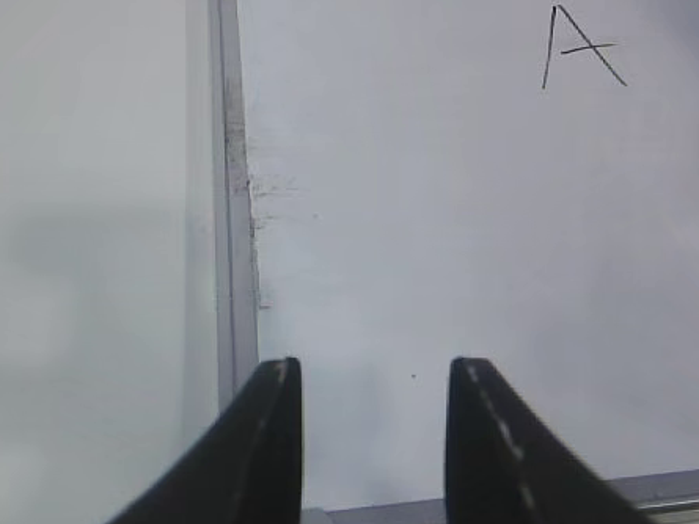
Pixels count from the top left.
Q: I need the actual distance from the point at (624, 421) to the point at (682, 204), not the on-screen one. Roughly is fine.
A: 14 cm
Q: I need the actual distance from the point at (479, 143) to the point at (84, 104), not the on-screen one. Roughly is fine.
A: 23 cm
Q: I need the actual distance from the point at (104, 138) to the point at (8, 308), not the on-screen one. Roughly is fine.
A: 11 cm
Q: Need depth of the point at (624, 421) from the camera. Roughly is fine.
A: 34 cm
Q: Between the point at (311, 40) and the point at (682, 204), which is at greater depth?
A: the point at (311, 40)
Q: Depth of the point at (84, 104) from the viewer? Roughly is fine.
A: 45 cm
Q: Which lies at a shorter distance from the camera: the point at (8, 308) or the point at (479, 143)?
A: the point at (8, 308)
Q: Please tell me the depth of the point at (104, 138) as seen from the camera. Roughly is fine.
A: 43 cm
